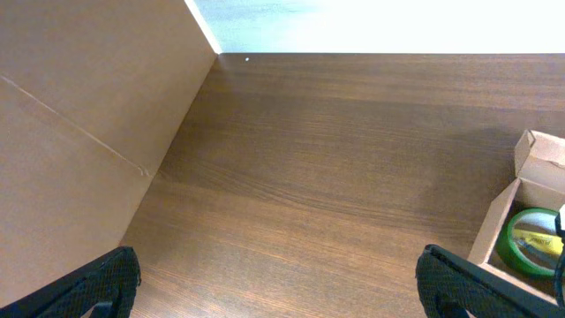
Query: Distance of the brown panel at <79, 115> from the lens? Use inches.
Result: 20.4 in
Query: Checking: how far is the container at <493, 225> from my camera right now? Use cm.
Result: 39.8 cm
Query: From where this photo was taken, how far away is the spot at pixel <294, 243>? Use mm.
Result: 528 mm
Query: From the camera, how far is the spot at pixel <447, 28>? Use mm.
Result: 598 mm
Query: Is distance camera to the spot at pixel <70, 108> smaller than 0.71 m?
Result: yes
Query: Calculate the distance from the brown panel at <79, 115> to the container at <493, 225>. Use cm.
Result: 69.7 cm
